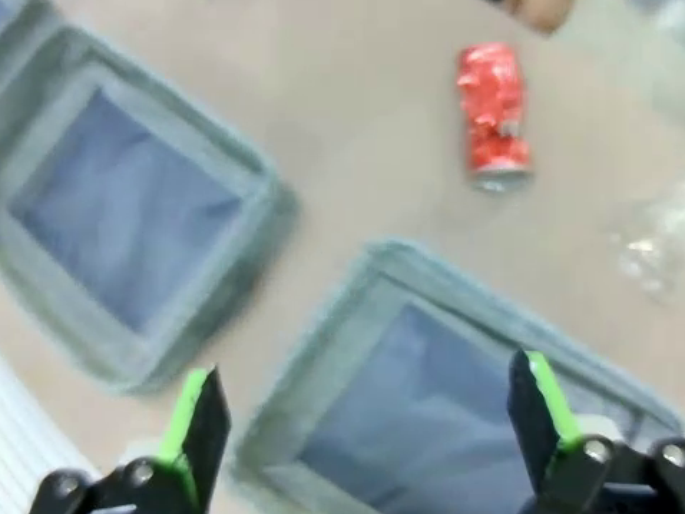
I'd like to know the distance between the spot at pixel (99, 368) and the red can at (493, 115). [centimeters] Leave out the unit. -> 39.0
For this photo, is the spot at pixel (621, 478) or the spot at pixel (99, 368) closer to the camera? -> spot at pixel (621, 478)
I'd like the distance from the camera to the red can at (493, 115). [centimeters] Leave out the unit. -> 42.5
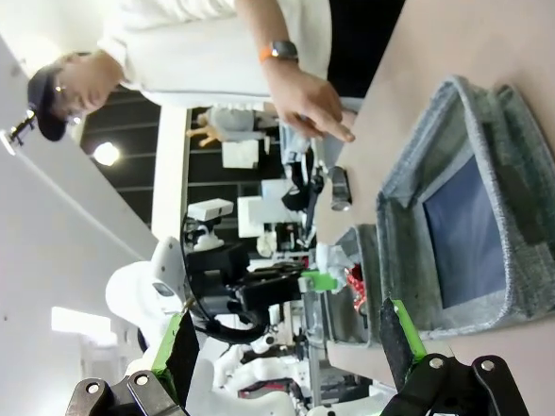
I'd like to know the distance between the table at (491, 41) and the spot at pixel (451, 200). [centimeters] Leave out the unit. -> 20.9
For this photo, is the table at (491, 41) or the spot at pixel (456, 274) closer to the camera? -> table at (491, 41)
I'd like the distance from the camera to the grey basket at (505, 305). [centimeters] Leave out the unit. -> 19.3
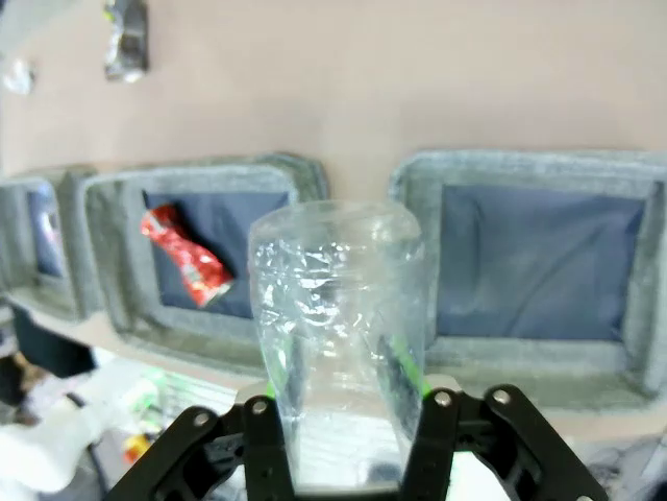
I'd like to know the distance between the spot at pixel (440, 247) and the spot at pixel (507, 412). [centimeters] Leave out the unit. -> 27.7
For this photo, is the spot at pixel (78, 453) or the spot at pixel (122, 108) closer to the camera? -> spot at pixel (122, 108)
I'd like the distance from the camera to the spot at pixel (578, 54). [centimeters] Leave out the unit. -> 26.6
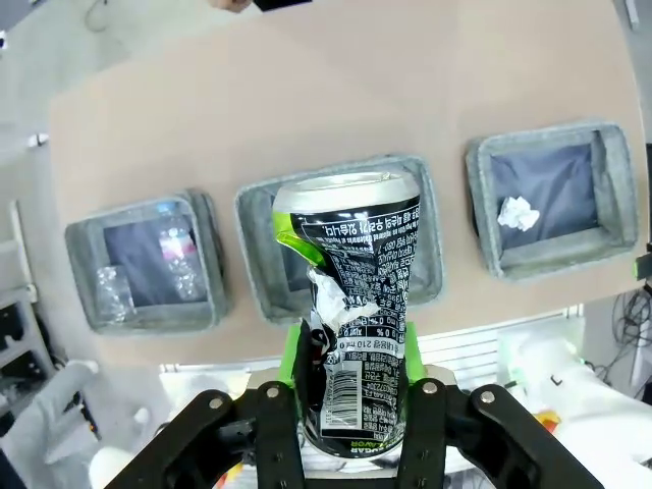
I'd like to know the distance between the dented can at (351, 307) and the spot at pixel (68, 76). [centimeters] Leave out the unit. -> 209.7
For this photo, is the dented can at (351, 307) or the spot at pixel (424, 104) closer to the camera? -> dented can at (351, 307)
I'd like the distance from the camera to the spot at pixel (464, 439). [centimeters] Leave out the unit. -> 10.0
